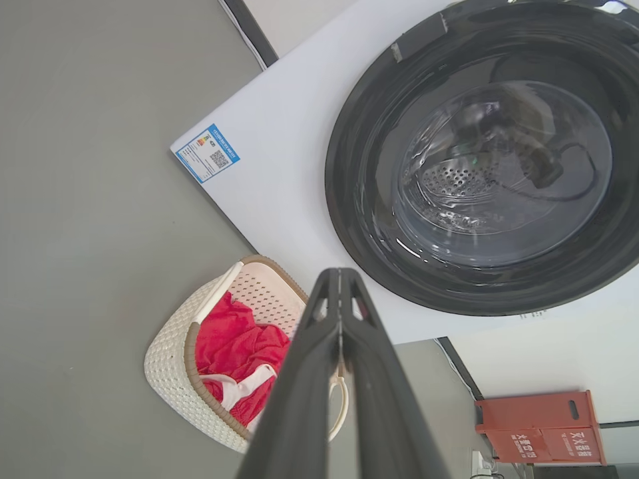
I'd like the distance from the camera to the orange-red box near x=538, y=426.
Approximately 131.4 cm
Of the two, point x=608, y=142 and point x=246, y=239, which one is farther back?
Point x=246, y=239
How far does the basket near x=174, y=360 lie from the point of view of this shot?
Approximately 43.0 cm
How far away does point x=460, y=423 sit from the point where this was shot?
Approximately 136.0 cm
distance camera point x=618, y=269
Approximately 47.0 cm
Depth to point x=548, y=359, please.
Approximately 130.5 cm
